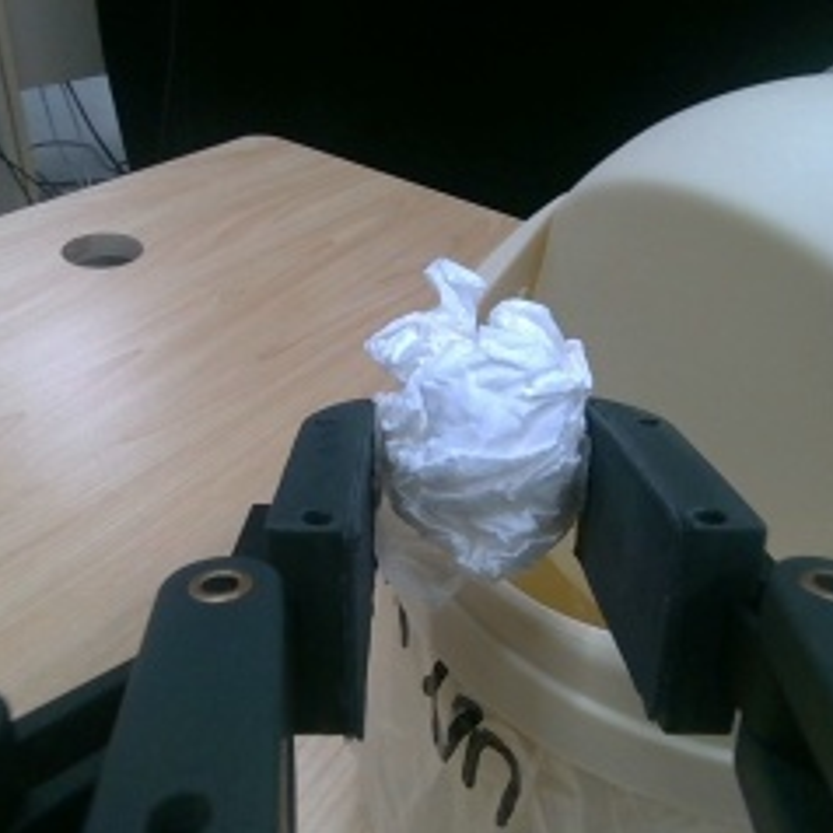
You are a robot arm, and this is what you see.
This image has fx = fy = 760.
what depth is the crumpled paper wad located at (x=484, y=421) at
9.6 centimetres
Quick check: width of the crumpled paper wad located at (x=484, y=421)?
3.6 centimetres
